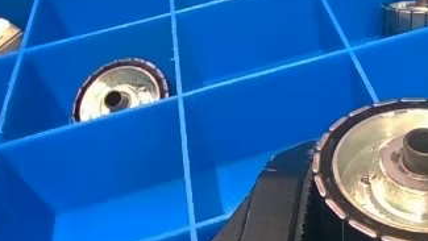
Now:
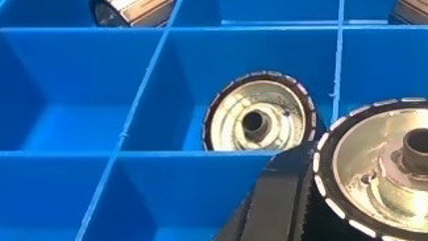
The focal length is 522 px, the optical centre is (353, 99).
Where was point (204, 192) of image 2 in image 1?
[85, 166]
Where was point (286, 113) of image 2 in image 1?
[143, 89]
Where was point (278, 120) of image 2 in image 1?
[136, 94]
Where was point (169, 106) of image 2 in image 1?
[40, 114]
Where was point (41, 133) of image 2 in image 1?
out of view
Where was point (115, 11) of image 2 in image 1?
out of view
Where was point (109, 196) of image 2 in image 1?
out of view
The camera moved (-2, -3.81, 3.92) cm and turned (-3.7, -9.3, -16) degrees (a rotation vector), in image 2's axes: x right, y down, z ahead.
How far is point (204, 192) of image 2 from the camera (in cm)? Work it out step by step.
Same point in image 1: (85, 166)
Lens distortion: small
Corrected for the turn = (85, 166) rotated by (3.7, 9.3, 16) degrees = (181, 69)
Disparity in y = 69 − 192 = -123 px
Pixels from centre = 69 − 99 = -30 px
Depth = (focal length × move down − pixels from centre × move ahead) / disparity = (522 × (-3.81) − (-30) × 3.92) / (-123) = (-1988.82 − (-117.6)) / (-123) = -1871.22 / (-123) = 15.2 cm
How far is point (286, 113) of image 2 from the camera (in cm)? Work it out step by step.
Same point in image 1: (143, 89)
Lens distortion: small
Corrected for the turn = (143, 89) rotated by (3.7, 9.3, 16) degrees = (249, 13)
Disparity in y = 13 − 113 = -100 px
Pixels from centre = 13 − 99 = -86 px
Depth = (focal length × move down − pixels from centre × move ahead) / disparity = (522 × (-3.81) − (-86) × 3.92) / (-100) = (-1988.82 − (-337.12)) / (-100) = -1651.7 / (-100) = 16.5 cm
